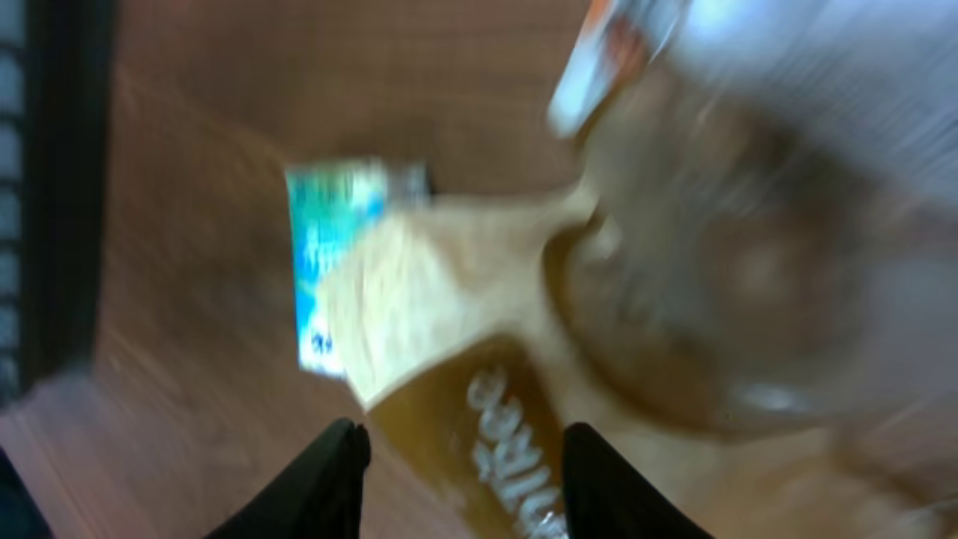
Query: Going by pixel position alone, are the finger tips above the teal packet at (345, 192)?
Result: No
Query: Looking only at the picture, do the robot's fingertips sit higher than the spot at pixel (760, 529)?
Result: Yes
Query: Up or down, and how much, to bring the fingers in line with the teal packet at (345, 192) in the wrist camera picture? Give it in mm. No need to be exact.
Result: Up 27 mm
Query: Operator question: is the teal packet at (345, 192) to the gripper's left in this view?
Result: Yes
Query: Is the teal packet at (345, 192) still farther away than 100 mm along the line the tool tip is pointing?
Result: No
